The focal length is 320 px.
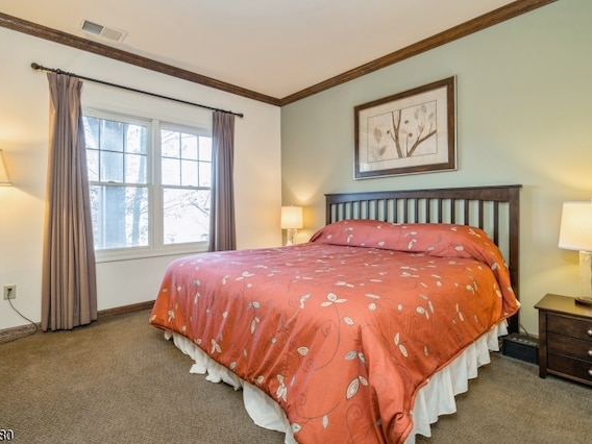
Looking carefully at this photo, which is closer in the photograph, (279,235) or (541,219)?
(541,219)

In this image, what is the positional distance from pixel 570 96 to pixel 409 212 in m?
1.45

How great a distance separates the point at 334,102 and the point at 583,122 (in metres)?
2.38

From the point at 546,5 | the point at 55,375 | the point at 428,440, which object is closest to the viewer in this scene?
the point at 428,440

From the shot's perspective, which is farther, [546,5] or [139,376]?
[546,5]

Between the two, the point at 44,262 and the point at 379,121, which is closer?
the point at 44,262

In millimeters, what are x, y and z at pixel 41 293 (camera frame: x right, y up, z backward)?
(-2221, -621, -2749)

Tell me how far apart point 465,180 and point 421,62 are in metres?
1.24

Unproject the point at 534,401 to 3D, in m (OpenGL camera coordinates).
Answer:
(1.28, -0.97, -1.75)

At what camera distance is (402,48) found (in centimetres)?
317

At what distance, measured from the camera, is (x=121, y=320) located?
303 cm

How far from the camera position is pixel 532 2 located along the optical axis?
7.97ft

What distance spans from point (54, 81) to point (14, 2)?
0.57m

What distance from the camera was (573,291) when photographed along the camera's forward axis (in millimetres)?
2298

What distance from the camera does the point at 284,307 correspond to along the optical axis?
4.64ft

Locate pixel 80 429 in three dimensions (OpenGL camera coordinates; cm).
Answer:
(-102, -98, -149)

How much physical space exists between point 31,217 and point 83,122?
0.99 metres

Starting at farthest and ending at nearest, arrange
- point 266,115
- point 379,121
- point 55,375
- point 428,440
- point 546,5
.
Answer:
point 266,115, point 379,121, point 546,5, point 55,375, point 428,440

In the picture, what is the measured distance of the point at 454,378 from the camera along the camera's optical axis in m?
1.78

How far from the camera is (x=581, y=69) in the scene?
2263 millimetres

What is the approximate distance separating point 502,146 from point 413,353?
211 cm

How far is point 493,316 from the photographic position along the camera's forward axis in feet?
6.83

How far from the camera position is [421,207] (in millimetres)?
3103
